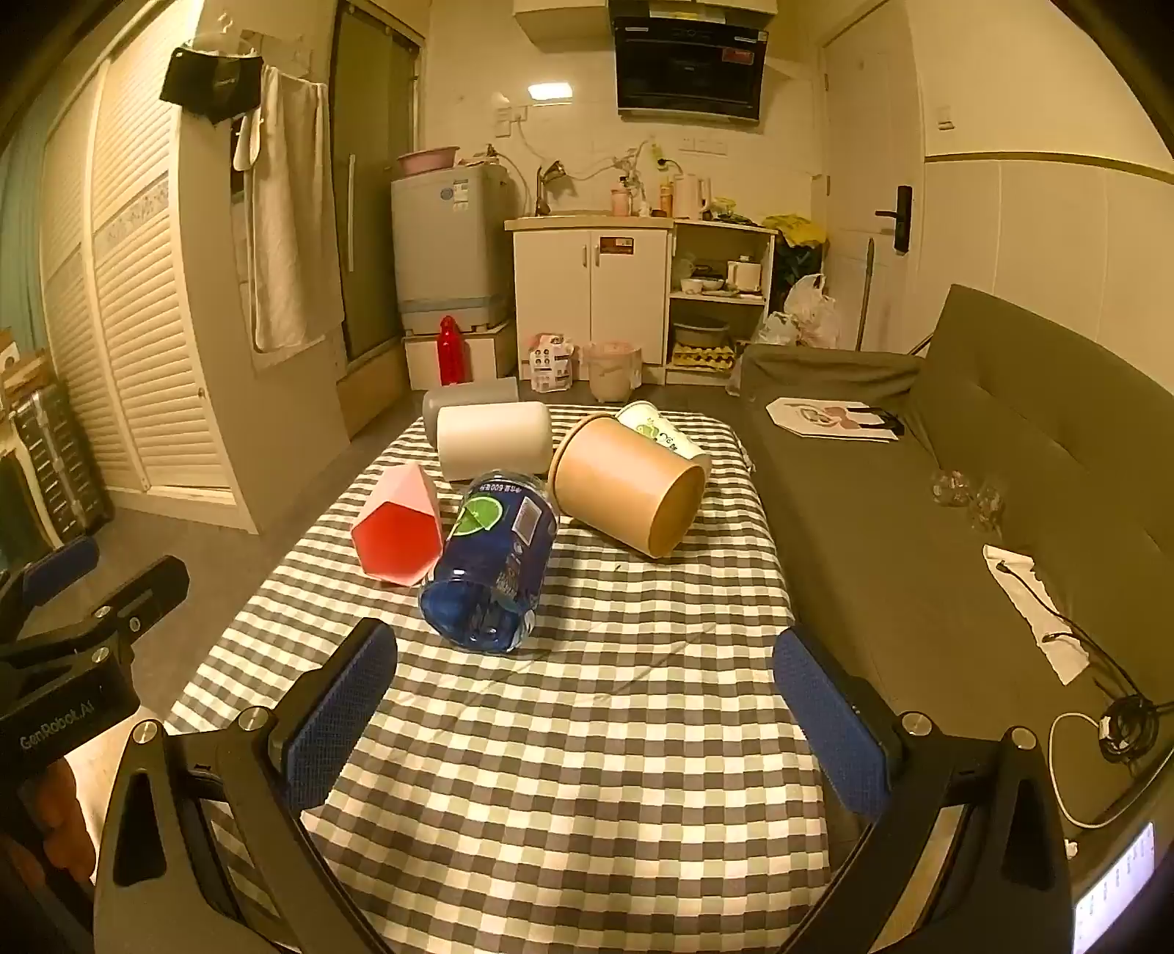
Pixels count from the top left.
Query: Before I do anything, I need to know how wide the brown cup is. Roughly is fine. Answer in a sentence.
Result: The span of the brown cup from edge to edge is 7 centimeters.
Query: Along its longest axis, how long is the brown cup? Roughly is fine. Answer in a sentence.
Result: The physical length of the brown cup comes to roughly 11 centimeters.
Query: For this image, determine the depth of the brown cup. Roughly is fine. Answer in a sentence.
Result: The brown cup sits 31 centimeters from the camera.
